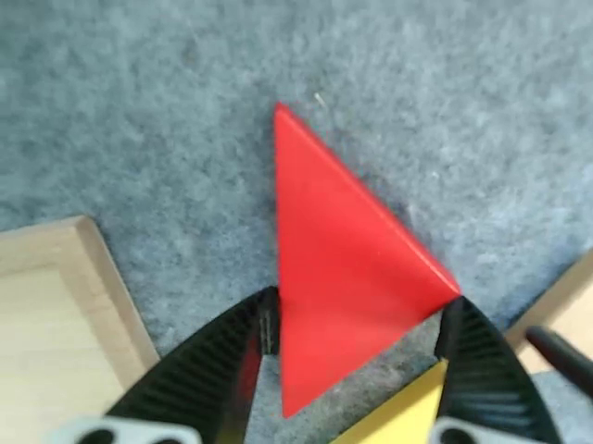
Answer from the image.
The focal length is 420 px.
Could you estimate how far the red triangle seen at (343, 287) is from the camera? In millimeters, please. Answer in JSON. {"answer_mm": 112}
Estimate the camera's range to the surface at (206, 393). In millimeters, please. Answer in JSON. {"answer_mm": 83}
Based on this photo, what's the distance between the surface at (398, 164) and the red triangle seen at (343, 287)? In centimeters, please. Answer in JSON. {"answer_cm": 3.5}
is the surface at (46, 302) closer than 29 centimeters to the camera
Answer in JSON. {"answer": true}
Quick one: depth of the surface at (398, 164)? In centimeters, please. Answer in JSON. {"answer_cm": 10.6}
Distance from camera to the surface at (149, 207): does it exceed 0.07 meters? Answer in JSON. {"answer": true}
